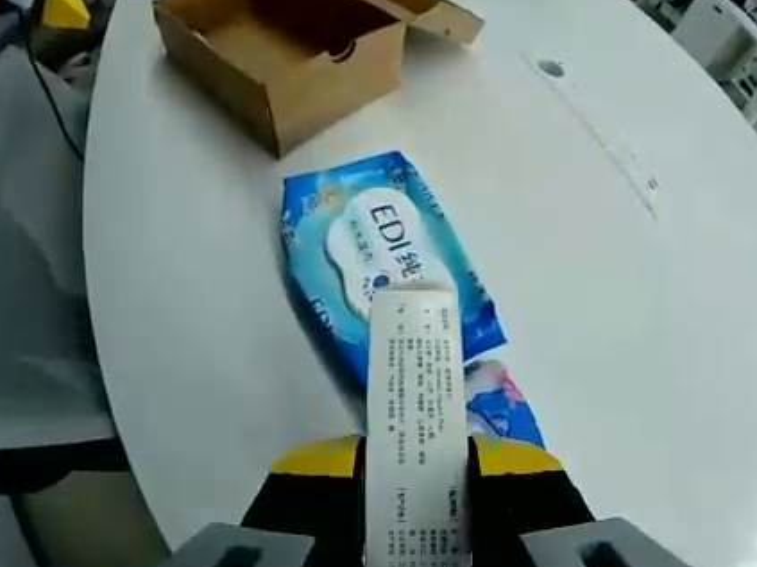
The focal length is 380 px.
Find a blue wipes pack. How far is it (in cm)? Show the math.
Location: (365, 226)
Endpoints: (312, 306), (452, 230)
Size in pixels = sqrt((452 - 312)**2 + (306 - 230)**2) = 159 px
Real size ~ 11.2 cm
Depth = focal length * real size / size in pixels = 380 * 11.2 / 159 = 26.8 cm
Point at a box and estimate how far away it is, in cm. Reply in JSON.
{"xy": [294, 29], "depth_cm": 40.0}
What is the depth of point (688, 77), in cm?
56.3
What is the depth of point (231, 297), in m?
0.27
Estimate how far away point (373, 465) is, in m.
0.09
